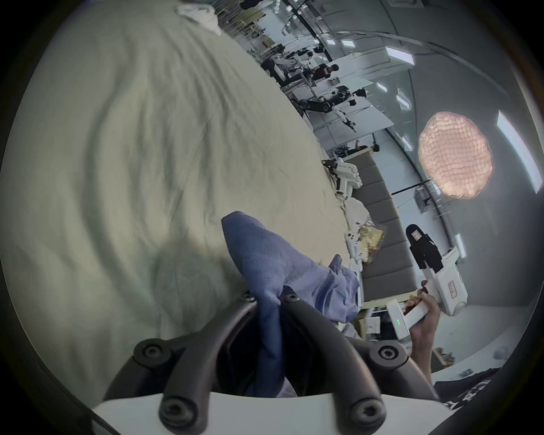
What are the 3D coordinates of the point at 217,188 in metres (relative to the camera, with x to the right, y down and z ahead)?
(-0.059, -0.031, 0.163)

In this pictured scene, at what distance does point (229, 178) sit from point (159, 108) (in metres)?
0.120

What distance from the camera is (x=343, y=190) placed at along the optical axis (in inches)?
33.11

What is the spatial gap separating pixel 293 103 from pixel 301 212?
2.623m

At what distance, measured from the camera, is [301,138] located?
0.605 metres

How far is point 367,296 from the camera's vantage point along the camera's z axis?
0.802 meters

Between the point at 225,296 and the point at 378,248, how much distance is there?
103.8 cm

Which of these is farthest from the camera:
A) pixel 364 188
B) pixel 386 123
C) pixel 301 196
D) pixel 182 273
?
pixel 386 123

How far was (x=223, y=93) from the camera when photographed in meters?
0.224

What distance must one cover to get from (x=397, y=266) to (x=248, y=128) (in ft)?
3.470

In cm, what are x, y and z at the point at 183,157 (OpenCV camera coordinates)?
(-8.7, -5.9, 13.5)

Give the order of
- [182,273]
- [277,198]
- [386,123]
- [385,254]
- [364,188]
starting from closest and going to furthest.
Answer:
[182,273]
[277,198]
[385,254]
[364,188]
[386,123]

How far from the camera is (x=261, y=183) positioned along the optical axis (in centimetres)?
24.1

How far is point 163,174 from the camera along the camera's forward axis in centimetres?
11.4

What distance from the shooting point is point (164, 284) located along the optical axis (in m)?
0.091

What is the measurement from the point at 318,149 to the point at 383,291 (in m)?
0.961

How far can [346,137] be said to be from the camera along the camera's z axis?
2.590 metres

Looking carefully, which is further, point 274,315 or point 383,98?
point 383,98

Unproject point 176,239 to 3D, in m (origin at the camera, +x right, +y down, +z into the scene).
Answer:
(-0.075, 0.017, 0.111)

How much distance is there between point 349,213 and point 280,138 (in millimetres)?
697

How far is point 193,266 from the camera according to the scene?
11.6cm

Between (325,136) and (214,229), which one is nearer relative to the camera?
(214,229)

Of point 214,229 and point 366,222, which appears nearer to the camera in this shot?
point 214,229
